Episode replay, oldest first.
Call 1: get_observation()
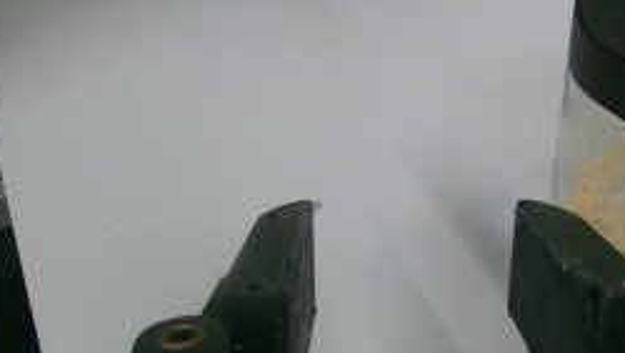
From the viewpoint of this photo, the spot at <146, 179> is 22.9 centimetres away.
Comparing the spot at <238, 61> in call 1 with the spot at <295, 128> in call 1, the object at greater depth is the spot at <238, 61> in call 1.
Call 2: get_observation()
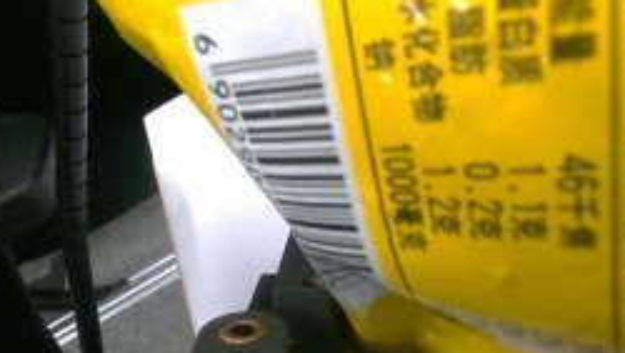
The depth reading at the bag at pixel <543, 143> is 5.2 centimetres.
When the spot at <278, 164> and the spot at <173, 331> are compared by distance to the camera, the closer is the spot at <278, 164>.
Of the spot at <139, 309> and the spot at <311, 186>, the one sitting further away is the spot at <139, 309>.
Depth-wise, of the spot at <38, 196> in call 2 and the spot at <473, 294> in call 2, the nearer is the spot at <473, 294> in call 2.
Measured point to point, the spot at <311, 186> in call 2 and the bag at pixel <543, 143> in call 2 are 3.0 centimetres apart.
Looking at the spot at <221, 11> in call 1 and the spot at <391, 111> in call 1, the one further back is the spot at <221, 11> in call 1.
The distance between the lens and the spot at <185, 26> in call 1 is 27.7 centimetres.
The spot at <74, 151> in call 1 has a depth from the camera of 25.2 centimetres.
